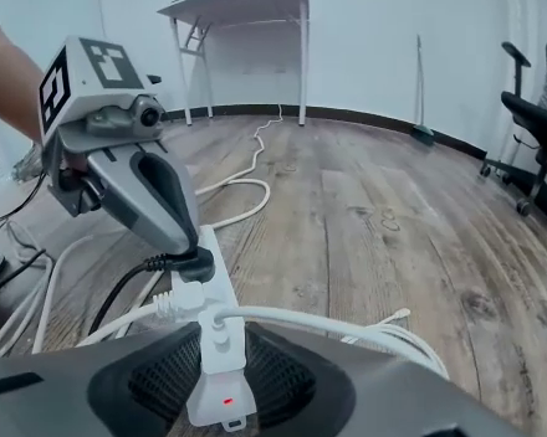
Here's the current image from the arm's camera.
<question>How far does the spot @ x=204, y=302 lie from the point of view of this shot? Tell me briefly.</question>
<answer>Depth: 148 mm.</answer>
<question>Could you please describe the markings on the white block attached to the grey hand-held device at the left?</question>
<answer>It has square black-and-white patterns that look like fiducial markers.</answer>
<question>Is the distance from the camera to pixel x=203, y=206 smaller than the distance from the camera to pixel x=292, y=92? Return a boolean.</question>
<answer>true</answer>
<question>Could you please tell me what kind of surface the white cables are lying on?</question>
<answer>They are lying on a floor with a greyish-brown wood-plank look.</answer>
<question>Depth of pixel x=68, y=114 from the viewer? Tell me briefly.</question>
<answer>It's about 73 mm away.</answer>
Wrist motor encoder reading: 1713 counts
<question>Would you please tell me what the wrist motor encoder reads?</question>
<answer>The wrist motor encoder reads 1713 counts.</answer>
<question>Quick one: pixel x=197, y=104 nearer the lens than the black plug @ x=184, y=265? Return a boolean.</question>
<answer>false</answer>
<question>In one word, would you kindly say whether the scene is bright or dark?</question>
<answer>Bright</answer>
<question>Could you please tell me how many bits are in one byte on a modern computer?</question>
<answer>Eight bits</answer>
